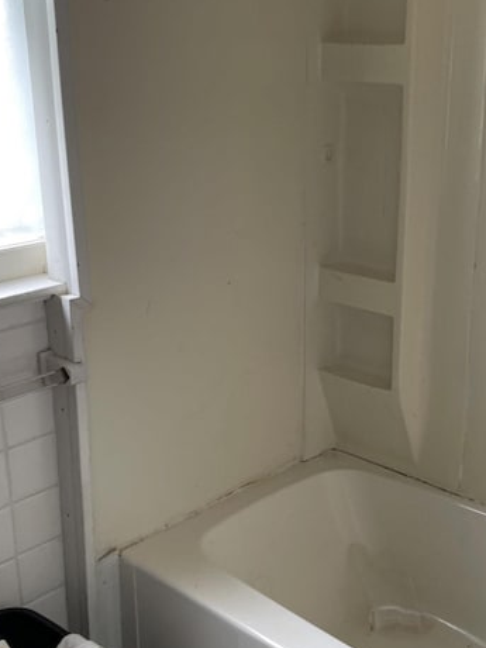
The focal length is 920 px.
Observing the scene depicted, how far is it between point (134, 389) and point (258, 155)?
0.55 m

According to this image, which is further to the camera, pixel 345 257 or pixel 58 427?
pixel 345 257

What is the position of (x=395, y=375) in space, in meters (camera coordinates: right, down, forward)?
(0.34, 0.12, 2.07)

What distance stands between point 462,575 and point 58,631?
0.89 m

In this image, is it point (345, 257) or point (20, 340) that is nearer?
point (20, 340)

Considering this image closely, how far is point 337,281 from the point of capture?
2116 millimetres

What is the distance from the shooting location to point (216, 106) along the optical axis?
1827mm

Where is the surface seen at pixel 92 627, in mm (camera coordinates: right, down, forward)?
(-300, 609, 1883)

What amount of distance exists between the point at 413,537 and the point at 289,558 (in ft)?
0.97

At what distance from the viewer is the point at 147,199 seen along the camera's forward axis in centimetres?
177

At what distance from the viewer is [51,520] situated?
1826 mm

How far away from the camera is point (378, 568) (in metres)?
2.19

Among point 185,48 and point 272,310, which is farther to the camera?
point 272,310

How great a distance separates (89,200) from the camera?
5.52 feet

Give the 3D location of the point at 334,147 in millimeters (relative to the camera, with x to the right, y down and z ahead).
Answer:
(208, -400, 2081)

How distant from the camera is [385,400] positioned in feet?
6.95

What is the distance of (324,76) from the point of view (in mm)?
2005

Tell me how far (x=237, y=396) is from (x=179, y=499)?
0.25 m

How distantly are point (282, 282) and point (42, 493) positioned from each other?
0.68m

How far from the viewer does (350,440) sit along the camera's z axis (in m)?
2.27

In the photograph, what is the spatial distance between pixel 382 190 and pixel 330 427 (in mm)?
618
